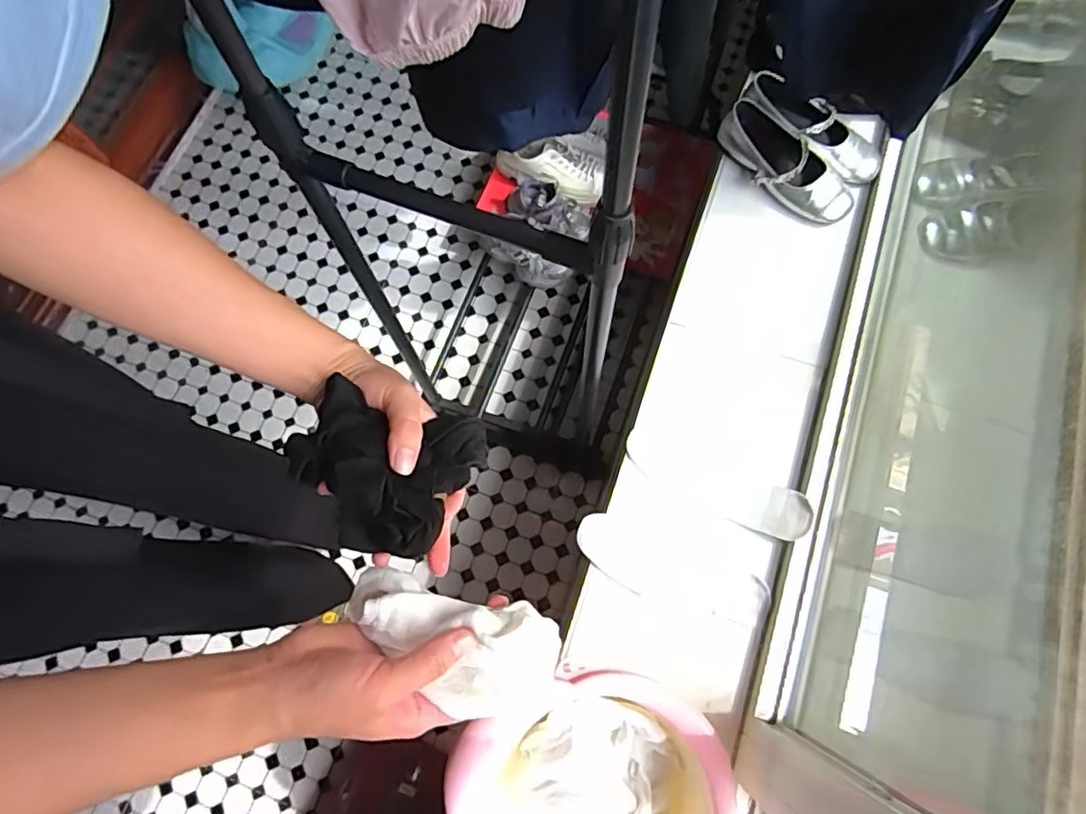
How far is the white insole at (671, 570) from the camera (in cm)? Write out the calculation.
Edges: (578, 528), (760, 614)
Physical span across the view ≈ 25.4 cm
Span in the image = √((760 - 578)² + (614 - 528)²) = 201 px
Focal length ≈ 580 px
Distance = focal length × physical span / span in the image = 580 × 25.4 / 201 = 73.3 cm
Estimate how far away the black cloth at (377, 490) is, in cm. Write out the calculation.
Edges: (443, 408), (349, 549)
Physical span across the view ≈ 10.9 cm
Span in the image = √((443 - 349)² + (549 - 408)²) = 169 px
Distance = focal length × physical span / span in the image = 580 × 10.9 / 169 = 37.4 cm
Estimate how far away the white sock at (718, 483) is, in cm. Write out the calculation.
Edges: (626, 446), (810, 528)
Physical span across the view ≈ 26.1 cm
Span in the image = √((810 - 626)² + (528 - 446)²) = 201 px
Distance = focal length × physical span / span in the image = 580 × 26.1 / 201 = 75.3 cm
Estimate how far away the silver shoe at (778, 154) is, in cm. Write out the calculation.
Edges: (725, 116), (843, 218)
Physical span across the view ≈ 23.3 cm
Span in the image = √((843 - 725)² + (218 - 116)²) = 156 px
Distance = focal length × physical span / span in the image = 580 × 23.3 / 156 = 86.6 cm
